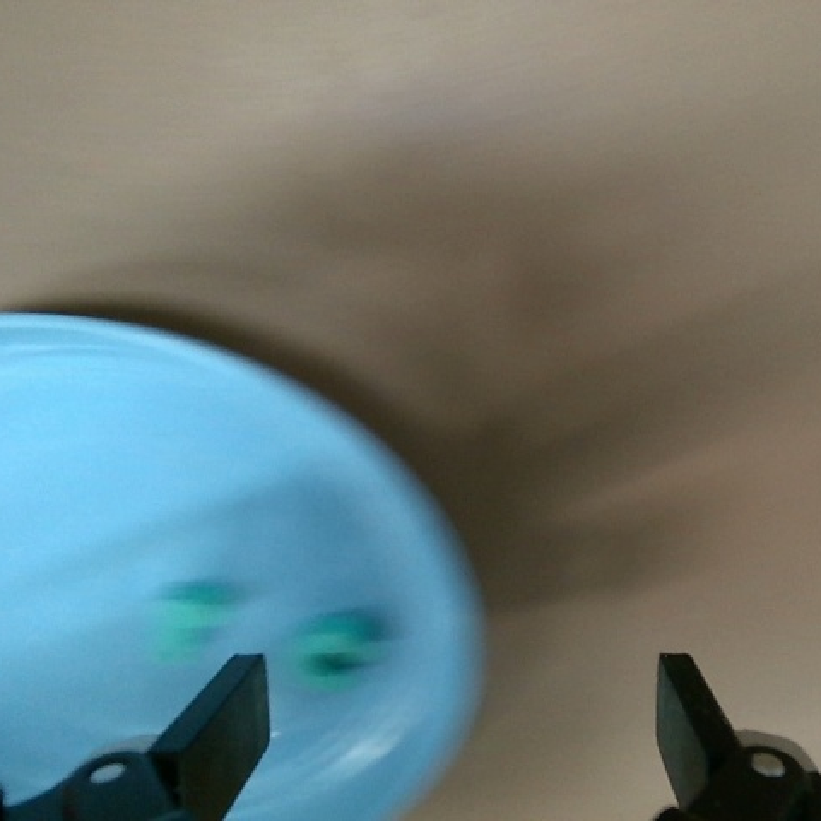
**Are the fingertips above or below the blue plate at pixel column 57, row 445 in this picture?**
below

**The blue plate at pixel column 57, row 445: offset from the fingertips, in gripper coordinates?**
10.9cm to the left; 5.4cm up; 1.5cm forward

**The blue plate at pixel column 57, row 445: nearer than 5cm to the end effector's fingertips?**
nope

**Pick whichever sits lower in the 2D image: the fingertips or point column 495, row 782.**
point column 495, row 782

